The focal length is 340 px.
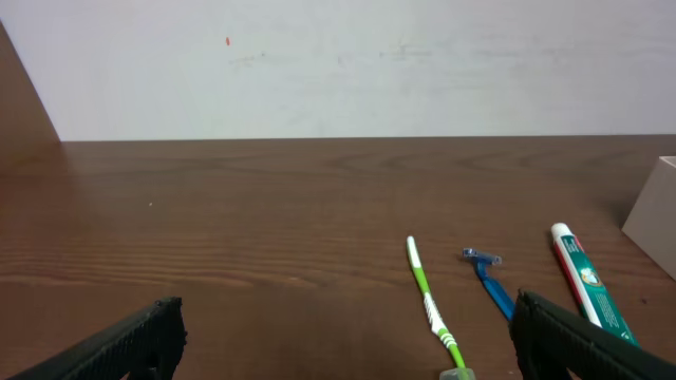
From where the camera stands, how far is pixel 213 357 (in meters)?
0.262

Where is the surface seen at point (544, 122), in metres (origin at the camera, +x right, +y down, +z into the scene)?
(0.356, -0.119, 0.595)

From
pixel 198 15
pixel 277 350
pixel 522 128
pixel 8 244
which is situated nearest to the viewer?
pixel 277 350

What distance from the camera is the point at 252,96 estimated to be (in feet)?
1.905

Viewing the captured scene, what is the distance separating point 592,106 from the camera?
0.576 meters

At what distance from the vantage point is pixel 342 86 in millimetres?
568

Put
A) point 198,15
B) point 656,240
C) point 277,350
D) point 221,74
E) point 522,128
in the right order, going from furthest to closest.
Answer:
point 522,128, point 221,74, point 198,15, point 656,240, point 277,350

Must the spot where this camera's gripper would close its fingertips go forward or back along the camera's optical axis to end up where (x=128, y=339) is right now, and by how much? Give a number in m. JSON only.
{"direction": "back", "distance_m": 0.024}

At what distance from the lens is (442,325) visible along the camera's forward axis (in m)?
0.270

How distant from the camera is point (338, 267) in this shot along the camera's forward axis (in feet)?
1.122

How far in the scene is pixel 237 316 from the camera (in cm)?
29.5

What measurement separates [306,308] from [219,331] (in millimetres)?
74

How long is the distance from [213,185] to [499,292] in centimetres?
38.5

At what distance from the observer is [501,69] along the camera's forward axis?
54.6 cm

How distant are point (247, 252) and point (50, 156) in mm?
483

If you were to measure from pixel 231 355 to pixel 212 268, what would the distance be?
0.347ft

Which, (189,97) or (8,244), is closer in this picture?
(8,244)

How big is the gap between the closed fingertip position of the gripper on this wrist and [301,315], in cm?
21.4

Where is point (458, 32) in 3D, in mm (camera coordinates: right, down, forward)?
(180, -242, 519)

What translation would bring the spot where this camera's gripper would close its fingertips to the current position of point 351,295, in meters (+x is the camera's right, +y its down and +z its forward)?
(0.011, 0.061, 0.216)

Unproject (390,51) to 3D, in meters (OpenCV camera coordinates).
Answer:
(0.078, -0.219, 0.536)

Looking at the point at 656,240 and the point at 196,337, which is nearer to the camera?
the point at 196,337

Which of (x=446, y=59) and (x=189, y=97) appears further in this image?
(x=189, y=97)

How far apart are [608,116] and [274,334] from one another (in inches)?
25.58

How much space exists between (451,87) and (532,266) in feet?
1.103

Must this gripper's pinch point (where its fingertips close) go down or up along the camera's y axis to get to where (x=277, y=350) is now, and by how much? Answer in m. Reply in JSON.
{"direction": "down", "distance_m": 0.091}

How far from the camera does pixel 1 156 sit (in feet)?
1.782
